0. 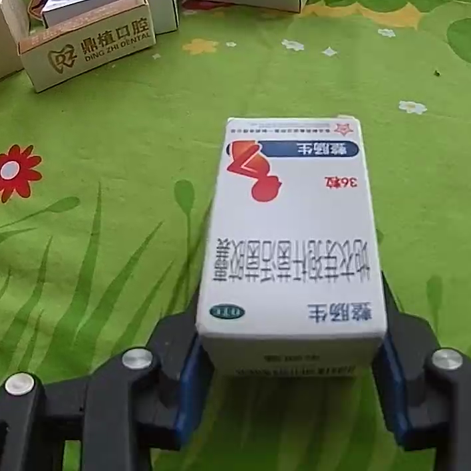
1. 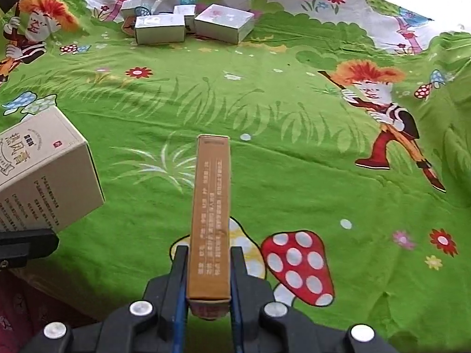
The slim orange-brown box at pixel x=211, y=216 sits 10.9 centimetres from the camera.
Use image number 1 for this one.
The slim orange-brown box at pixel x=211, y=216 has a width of 1.4 centimetres.
